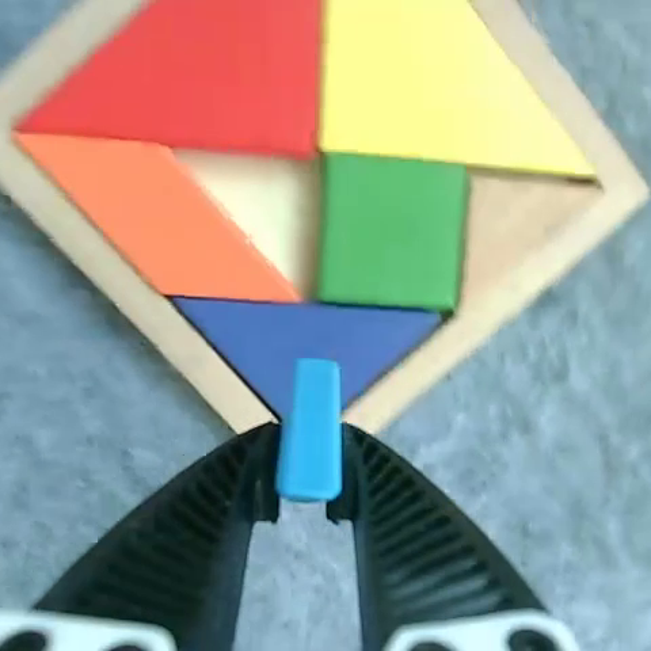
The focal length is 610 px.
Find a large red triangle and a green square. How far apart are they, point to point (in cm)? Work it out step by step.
Large red triangle: at (193, 75), depth ≈ 14.0 cm
Green square: at (392, 229), depth ≈ 14.9 cm
Gap across the image ≈ 5.7 cm
Depth gap = 14.9 - 14.0 = 0.9 cm
Straight-line distance = √(gap across the image² + depth gap²) = √(5.7² + 0.9²) = 5.8 cm
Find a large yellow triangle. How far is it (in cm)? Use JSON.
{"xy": [436, 90], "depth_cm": 14.4}
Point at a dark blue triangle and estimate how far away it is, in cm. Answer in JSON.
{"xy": [301, 332], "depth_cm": 15.3}
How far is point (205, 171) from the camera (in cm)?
14.9
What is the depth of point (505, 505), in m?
0.17
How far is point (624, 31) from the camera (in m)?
0.15
